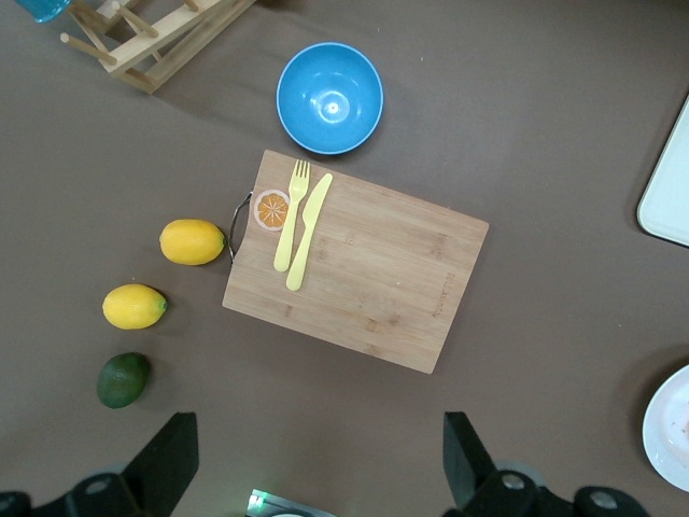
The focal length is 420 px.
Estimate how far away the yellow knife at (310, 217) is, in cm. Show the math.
Real size ≈ 16.6 cm
Edges: (290, 290), (322, 178)
Size in pixels = sqrt((322 - 290)^2 + (290 - 178)^2) = 116 px
Depth = focal length * real size / size in pixels = 420 * 16.6 / 116 = 60.1 cm
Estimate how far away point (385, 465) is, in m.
0.659
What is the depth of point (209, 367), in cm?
64.6
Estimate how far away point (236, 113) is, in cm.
58.2
